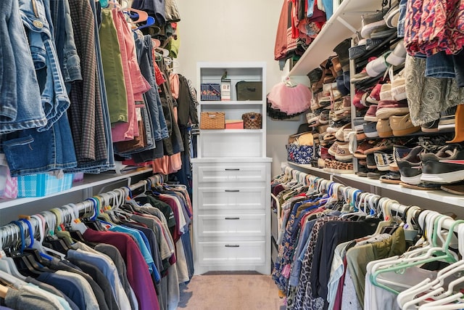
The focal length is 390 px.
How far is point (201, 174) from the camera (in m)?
3.355
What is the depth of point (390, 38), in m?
1.684
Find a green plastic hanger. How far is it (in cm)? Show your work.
Position in the image: (420, 259)
Opposite edges: (373, 284), (462, 221)
Size in pixels = sqrt((462 - 373)^2 + (284 - 221)^2) = 109 px
Physical size ≈ 35.4 cm
Depth = focal length * physical size / size in pixels = 390 * 35.4 / 109 = 126.7 cm
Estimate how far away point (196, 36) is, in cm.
397.5
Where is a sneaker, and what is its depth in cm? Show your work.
Position in the image: (409, 165)
Opposite edges: (406, 148), (412, 184)
Size in pixels = sqrt((412 - 406)^2 + (184 - 148)^2) = 36 px
Physical size ≈ 14.1 cm
Depth = focal length * physical size / size in pixels = 390 * 14.1 / 36 = 152.8 cm
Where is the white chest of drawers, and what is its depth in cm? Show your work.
Position in the image: (231, 214)
Opposite edges: (230, 159), (231, 269)
Size in pixels = sqrt((231 - 230)^2 + (269 - 159)^2) = 110 px
Physical size ≈ 94.9 cm
Depth = focal length * physical size / size in pixels = 390 * 94.9 / 110 = 336.5 cm
